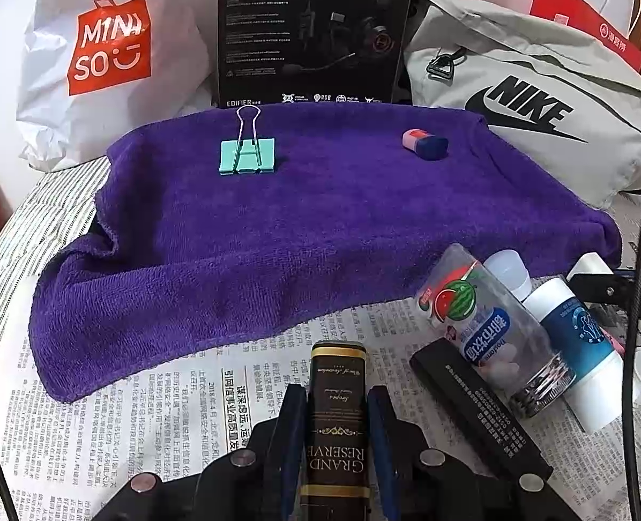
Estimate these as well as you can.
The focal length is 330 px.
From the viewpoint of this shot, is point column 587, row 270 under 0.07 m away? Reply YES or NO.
NO
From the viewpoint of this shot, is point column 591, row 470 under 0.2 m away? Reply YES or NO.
YES
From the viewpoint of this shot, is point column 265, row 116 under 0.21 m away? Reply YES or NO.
NO
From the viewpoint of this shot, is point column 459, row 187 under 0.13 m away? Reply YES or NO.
NO
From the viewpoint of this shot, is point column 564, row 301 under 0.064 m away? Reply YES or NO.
NO
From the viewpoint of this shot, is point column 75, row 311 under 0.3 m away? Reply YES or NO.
YES
